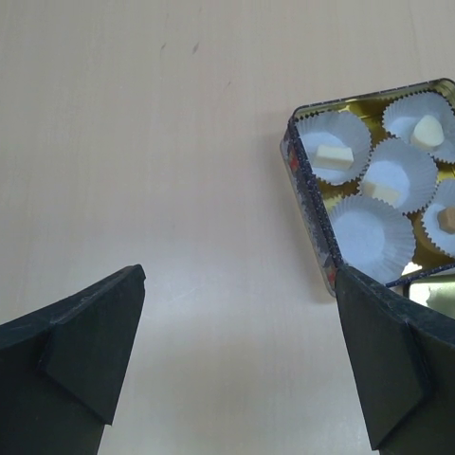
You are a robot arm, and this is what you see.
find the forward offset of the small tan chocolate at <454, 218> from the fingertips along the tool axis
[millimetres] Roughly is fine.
~150mm

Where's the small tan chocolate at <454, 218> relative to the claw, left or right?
right

